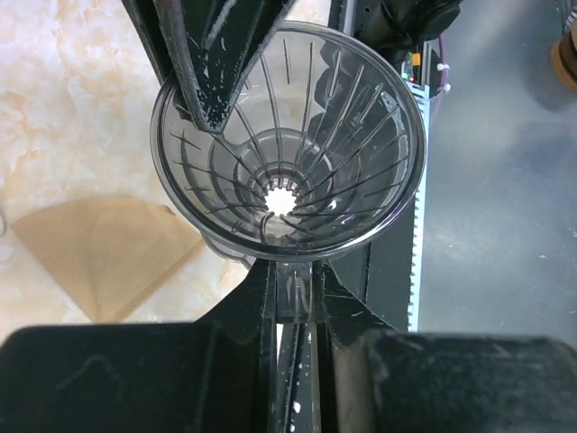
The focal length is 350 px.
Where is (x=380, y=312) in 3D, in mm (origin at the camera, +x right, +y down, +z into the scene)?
(90, 99, 365)

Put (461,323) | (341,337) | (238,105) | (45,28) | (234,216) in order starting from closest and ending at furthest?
(341,337) < (234,216) < (238,105) < (45,28) < (461,323)

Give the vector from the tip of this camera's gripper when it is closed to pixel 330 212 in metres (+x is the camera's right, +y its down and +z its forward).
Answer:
(0.016, -0.021, 0.010)

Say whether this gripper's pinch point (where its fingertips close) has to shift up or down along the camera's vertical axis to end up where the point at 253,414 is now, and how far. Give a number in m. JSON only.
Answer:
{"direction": "down", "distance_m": 0.019}

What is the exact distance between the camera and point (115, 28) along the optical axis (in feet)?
1.15

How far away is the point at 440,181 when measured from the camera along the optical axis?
1.409 feet

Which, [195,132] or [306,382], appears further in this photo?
[306,382]

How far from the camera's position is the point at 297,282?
120 millimetres

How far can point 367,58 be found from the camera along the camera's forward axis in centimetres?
14.4

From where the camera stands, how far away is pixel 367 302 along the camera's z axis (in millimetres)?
363

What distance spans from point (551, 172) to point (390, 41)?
0.31 m

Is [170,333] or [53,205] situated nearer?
[170,333]

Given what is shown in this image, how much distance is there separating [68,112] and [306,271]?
0.31m

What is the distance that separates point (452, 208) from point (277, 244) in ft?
1.20

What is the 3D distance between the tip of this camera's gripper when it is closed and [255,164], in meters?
0.06

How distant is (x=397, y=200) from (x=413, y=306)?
287 millimetres

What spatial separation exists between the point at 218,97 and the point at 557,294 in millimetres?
503

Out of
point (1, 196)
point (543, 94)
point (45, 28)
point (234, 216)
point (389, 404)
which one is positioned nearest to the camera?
point (389, 404)

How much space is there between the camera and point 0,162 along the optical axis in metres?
0.29

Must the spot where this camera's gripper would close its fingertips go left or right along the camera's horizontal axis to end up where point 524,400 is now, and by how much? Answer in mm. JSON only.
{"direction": "right", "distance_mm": 19}

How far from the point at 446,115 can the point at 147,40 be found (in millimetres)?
421

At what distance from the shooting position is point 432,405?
0.03 m

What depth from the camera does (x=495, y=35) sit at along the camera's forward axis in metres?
0.52

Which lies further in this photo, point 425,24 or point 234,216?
point 425,24

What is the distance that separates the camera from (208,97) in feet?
0.44

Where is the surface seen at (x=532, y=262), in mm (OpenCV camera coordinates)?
(307, 58, 447)

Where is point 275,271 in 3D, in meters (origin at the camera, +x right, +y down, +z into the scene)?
(-0.006, 0.018, 0.119)
